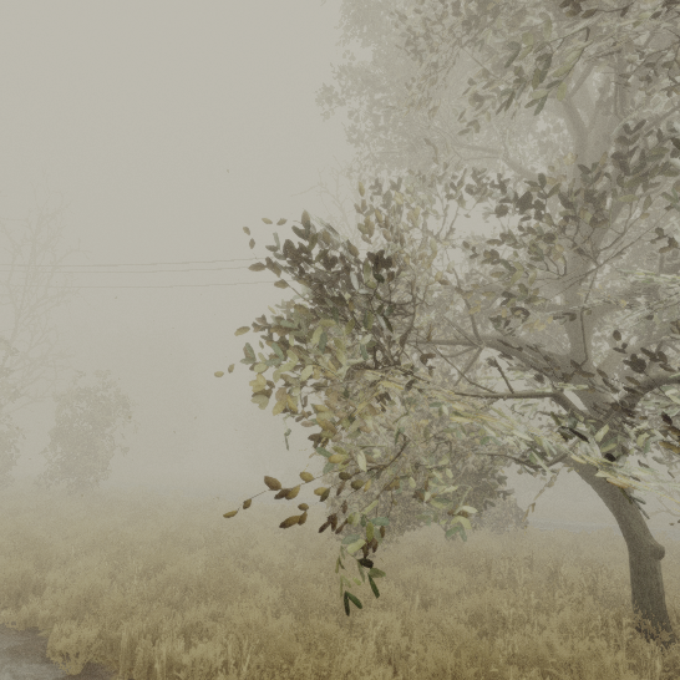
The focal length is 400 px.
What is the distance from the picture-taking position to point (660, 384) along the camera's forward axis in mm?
5490

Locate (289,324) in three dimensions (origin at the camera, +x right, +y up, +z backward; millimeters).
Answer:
(-478, 157, -3777)

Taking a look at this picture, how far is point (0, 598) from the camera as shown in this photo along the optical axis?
642 cm

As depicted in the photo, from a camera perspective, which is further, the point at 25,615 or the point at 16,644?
the point at 25,615

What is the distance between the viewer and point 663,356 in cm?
426

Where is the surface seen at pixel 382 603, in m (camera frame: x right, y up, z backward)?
(0.68, -4.12, -6.45)

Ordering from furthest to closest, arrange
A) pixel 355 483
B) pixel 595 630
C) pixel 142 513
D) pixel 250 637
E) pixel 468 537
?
pixel 468 537, pixel 142 513, pixel 595 630, pixel 250 637, pixel 355 483

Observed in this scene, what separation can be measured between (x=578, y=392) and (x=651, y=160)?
400 cm

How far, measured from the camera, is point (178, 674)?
4.21 metres

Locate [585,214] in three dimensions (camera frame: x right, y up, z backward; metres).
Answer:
(2.92, 1.50, -4.65)

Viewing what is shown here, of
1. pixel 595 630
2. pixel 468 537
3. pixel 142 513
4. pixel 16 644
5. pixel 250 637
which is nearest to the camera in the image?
pixel 250 637

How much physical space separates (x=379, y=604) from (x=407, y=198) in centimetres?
610

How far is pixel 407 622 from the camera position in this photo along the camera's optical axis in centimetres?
540

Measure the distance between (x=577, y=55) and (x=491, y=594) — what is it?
708cm

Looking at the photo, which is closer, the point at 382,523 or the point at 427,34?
the point at 382,523

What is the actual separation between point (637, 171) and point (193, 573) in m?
8.31

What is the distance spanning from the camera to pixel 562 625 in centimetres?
572

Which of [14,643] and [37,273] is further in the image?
[37,273]

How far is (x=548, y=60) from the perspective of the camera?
3.40 meters

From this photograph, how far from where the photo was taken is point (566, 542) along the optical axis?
14.6 m

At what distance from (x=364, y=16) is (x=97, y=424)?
18.3 m
